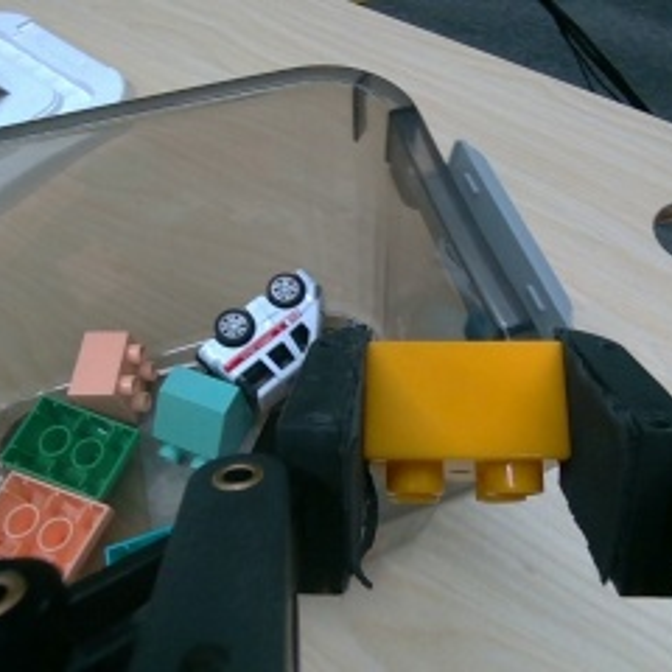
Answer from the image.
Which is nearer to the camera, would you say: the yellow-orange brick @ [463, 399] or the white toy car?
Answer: The yellow-orange brick is closer.
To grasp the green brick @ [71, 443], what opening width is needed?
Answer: About 1.3 in, judging by the image.
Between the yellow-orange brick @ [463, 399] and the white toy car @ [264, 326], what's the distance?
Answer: Just about 7.1 in.
